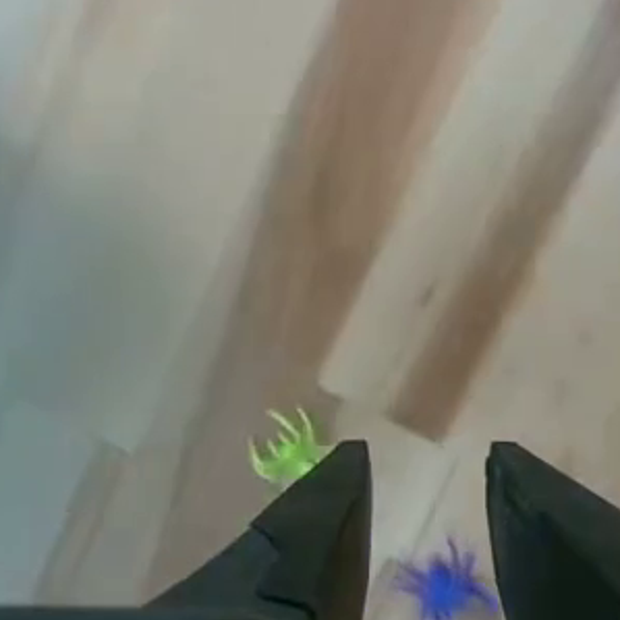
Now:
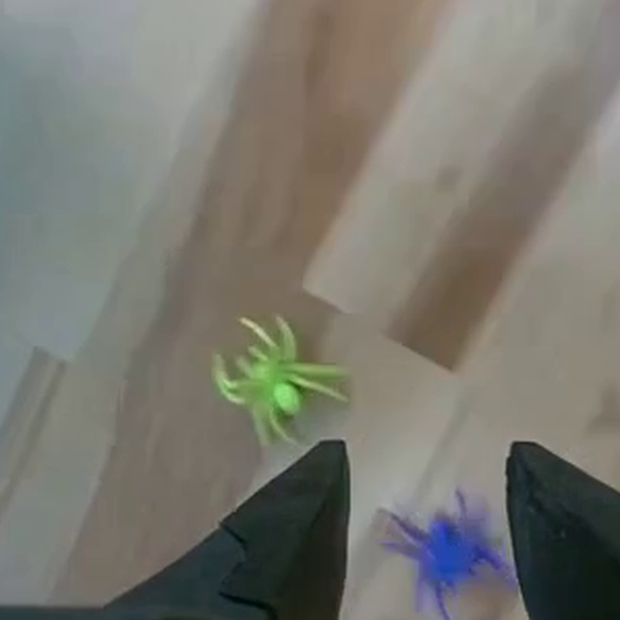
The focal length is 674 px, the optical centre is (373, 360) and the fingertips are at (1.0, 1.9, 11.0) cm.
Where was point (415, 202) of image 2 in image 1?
[401, 315]
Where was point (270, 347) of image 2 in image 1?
[292, 433]
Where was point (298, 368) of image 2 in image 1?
[316, 449]
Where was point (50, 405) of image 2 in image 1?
[114, 486]
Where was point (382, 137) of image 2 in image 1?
[373, 267]
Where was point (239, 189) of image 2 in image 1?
[261, 310]
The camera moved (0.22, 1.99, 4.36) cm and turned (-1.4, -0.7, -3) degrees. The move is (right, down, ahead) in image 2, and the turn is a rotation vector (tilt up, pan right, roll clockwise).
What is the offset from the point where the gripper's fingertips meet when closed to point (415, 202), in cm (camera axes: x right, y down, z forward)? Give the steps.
Same point in image 1: (401, 315)
Lens distortion: small
Without the rotation = (401, 315) rotated by (1.4, 0.7, 3) degrees = (412, 300)
Disparity in y = 300 − 202 = 98 px
Pixels from centre = 300 − 360 = -60 px
Depth = (focal length × move down − pixels from centre × move ahead) / disparity = (674 × 1.99 − (-60) × 4.36) / 98 = (1341.26 − (-261.6)) / 98 = 1602.86 / 98 = 16.4 cm
Right of the camera = (x − centre x) × depth / focal length = (415 − 373) × 16.4 / 674 = 1.0 cm
Down from the camera = (y − centre y) × depth / focal length = (202 − 360) × 16.4 / 674 = -3.8 cm
Offset = (right, down, depth) − fingertips = (1.0, -3.8, 16.4) − (1.0, 1.9, 11.0) = (0.0, -5.7, 5.4) cm
Would closing now pinch that exact spot? no
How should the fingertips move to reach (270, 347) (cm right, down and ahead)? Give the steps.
Same point in image 1: (292, 433)
Lens distortion: small
Without the rotation = (292, 433) rotated by (1.4, 0.7, 3) degrees = (297, 412)
Disparity in y = 412 − 347 = 65 px
Pixels from centre = 412 − 360 = 52 px
Depth = (focal length × move down − pixels from centre × move ahead) / disparity = (674 × 1.99 − 52 × 4.36) / 65 = (1341.26 − 226.72) / 65 = 1114.54 / 65 = 17.1 cm
Right of the camera = (x − centre x) × depth / focal length = (270 − 373) × 17.1 / 674 = -2.6 cm
Down from the camera = (y − centre y) × depth / focal length = (347 − 360) × 17.1 / 674 = -0.3 cm
Offset = (right, down, depth) − fingertips = (-2.6, -0.3, 17.1) − (1.0, 1.9, 11.0) = (-3.6, -2.2, 6.1) cm
Would closing now pinch that exact spot? no
